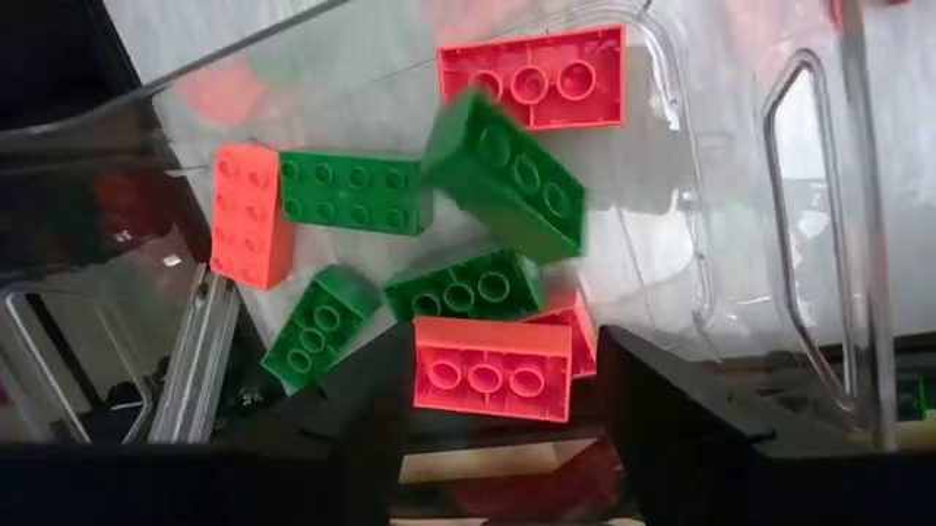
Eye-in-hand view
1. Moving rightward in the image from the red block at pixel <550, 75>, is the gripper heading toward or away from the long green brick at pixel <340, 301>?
Away from.
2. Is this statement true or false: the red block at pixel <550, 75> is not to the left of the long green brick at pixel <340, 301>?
True.
